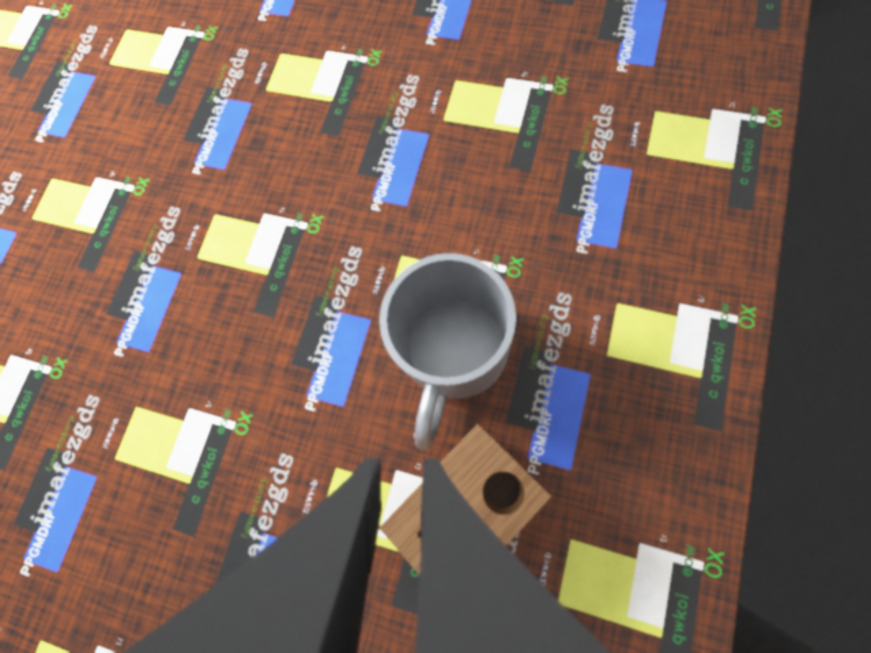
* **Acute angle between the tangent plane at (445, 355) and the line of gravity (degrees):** 90 degrees
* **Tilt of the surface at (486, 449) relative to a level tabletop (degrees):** 0 degrees
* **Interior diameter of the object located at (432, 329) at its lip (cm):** 7.5 centimeters
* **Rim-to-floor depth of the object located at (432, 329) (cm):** 8.4 centimeters
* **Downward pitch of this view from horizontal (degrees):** 74 degrees
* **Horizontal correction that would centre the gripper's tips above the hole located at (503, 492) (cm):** 3.6 centimeters
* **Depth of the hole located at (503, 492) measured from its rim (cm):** 4.1 centimeters
